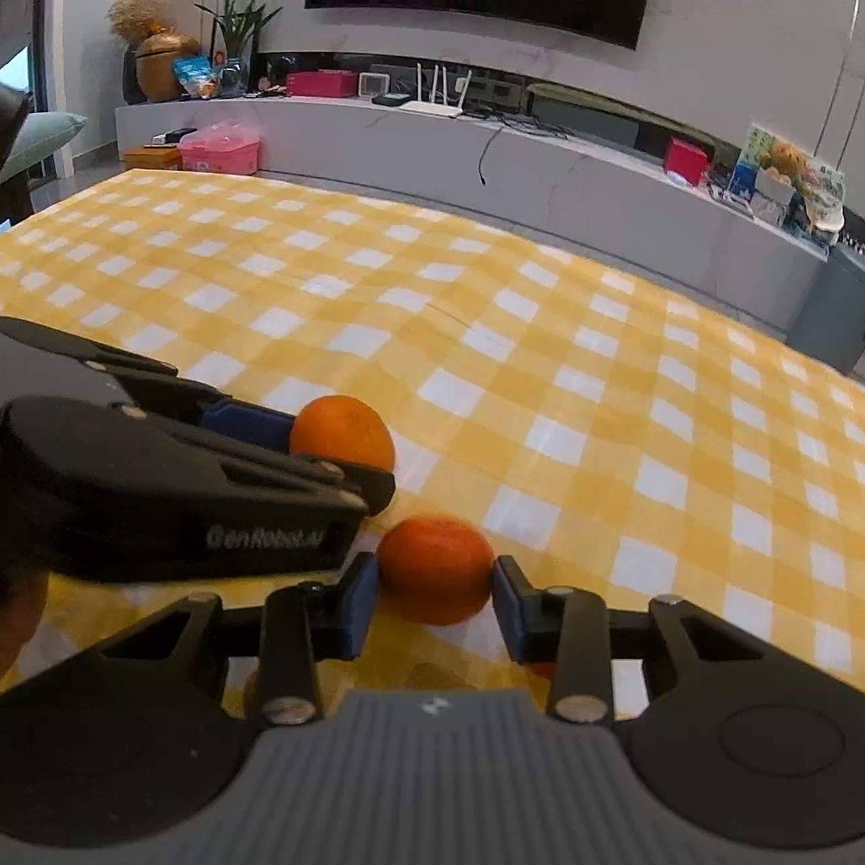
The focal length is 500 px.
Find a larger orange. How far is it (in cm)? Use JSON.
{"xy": [343, 431], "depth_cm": 18.1}
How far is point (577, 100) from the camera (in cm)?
139.2
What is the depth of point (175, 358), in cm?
26.8
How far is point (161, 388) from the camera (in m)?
0.155
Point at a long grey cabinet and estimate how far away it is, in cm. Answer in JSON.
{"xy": [577, 167], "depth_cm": 133.4}
